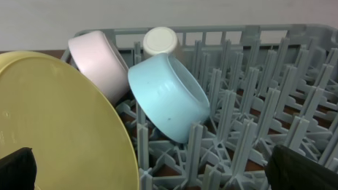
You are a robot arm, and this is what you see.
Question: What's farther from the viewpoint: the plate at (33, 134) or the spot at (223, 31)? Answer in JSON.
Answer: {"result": "spot at (223, 31)"}

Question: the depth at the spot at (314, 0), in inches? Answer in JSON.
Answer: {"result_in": 23.4}

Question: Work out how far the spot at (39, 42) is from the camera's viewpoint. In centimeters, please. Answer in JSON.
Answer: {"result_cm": 56.6}

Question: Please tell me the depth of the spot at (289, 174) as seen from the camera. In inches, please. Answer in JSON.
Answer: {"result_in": 3.5}

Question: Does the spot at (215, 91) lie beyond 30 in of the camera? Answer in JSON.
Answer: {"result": false}

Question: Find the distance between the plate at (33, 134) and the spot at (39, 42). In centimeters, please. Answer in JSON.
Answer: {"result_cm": 51.0}

